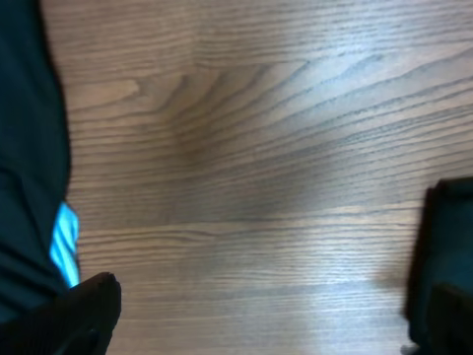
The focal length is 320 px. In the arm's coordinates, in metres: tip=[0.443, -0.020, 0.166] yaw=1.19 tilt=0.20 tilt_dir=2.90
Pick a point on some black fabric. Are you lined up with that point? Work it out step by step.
Black fabric: pixel (14, 164)
Going straight down, the gripper lands at: (279, 165)
Gap right in the image ≈ -0.205 m
Gap up in the image ≈ 0.003 m
Image right, in the arm's axes = (cos(yaw), sin(yaw)) = (cos(1.19), sin(1.19)) = (0.372, 0.928)
Image up, in the arm's axes = (-sin(yaw), cos(yaw)) = (-0.928, 0.372)
Move = gap right × image right + gap up × image up = -0.205 × (0.372, 0.928) + 0.003 × (-0.928, 0.372) = (-0.079, -0.189) m
New position = tip + move = (0.443, -0.020) + (-0.079, -0.189) = (0.364, -0.209) m
Length of the move = √((-0.079)² + (-0.189)²) = 0.205 m
Lined up (within 0.02 m)? 0.205 ≥ 0.02, so no
